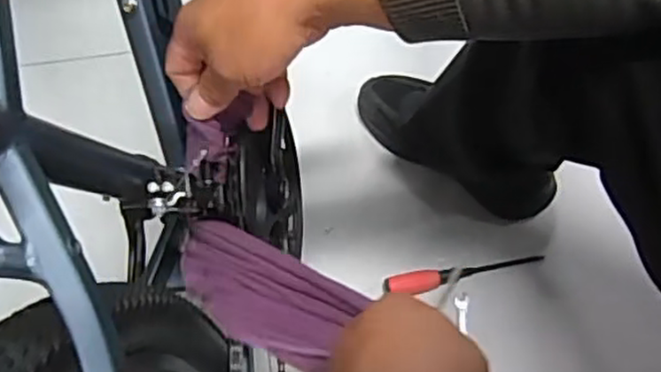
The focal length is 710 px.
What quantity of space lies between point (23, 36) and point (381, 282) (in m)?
0.614

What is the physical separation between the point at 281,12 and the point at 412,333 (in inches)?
8.16

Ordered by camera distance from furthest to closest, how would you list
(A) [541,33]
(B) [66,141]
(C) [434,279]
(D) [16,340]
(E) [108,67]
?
(E) [108,67] > (C) [434,279] > (A) [541,33] > (B) [66,141] > (D) [16,340]

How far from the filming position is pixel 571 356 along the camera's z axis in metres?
0.827

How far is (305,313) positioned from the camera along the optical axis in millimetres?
484

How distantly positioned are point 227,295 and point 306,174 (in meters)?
0.446

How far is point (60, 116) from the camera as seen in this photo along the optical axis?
1.006m

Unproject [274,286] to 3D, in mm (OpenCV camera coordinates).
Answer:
(-39, 69, 488)

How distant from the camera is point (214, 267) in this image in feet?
1.653

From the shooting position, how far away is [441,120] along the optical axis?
74.0 cm

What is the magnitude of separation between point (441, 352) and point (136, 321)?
190mm

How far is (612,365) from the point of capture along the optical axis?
827 mm

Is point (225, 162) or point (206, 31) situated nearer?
point (206, 31)

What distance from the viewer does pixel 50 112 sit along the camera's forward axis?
1.000 metres

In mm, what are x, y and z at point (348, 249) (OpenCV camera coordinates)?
(23, 79, 883)

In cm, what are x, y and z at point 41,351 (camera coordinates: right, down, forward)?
(-13.3, 7.6, 32.5)

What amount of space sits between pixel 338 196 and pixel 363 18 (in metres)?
0.482

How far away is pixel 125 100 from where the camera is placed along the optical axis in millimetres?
1018

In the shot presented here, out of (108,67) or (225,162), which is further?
(108,67)

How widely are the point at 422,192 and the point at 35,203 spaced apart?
65.5 centimetres

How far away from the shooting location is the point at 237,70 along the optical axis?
0.451 m

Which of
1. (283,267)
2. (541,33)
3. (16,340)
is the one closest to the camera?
(16,340)

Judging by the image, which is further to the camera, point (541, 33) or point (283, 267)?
point (283, 267)
